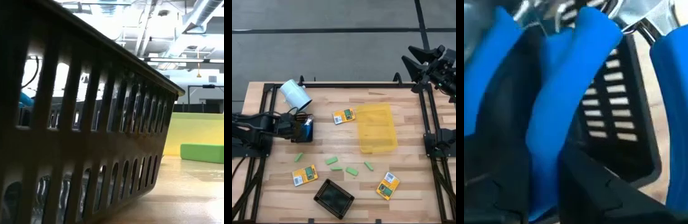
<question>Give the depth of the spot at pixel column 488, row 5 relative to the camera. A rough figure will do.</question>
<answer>Around 169 millimeters.</answer>
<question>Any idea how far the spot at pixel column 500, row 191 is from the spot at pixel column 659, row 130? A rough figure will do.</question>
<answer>Around 182 millimeters.</answer>
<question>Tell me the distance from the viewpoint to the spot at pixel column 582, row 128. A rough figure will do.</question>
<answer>Around 193 millimeters.</answer>
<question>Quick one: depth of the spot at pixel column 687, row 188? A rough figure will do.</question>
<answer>Around 100 millimeters.</answer>
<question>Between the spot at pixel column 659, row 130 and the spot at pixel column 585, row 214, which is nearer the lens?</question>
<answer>The spot at pixel column 585, row 214.</answer>
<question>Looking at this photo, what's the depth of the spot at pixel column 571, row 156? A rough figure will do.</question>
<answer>Around 91 millimeters.</answer>
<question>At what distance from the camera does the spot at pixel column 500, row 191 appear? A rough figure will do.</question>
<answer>Around 65 millimeters.</answer>
